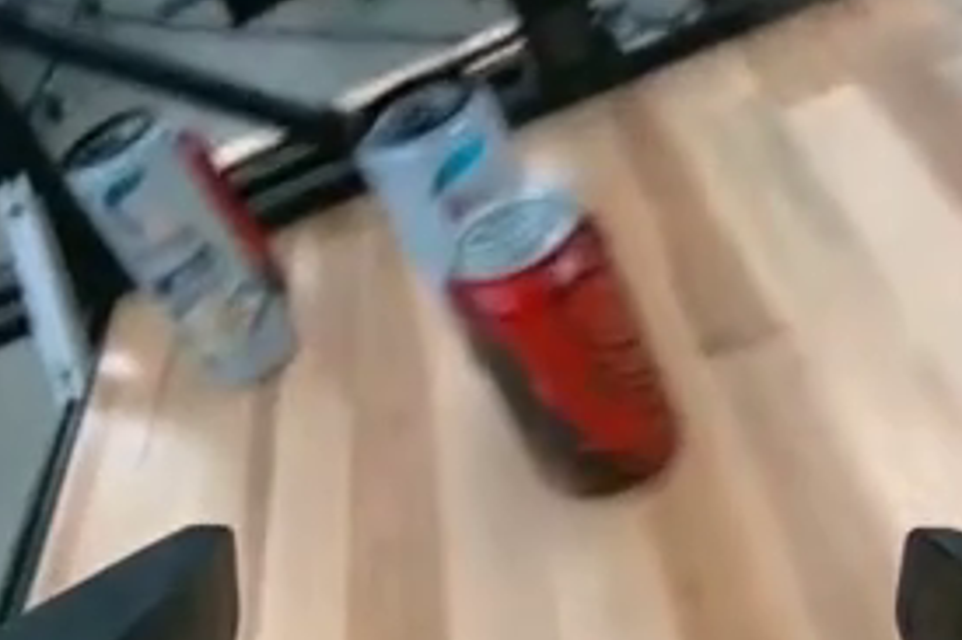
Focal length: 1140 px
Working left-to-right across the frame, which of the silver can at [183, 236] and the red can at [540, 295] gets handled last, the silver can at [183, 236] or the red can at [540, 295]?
the red can
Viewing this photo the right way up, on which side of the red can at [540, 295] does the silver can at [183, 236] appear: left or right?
left
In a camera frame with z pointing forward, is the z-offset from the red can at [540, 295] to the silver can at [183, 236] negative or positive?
positive
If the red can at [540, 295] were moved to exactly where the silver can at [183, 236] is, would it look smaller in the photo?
yes
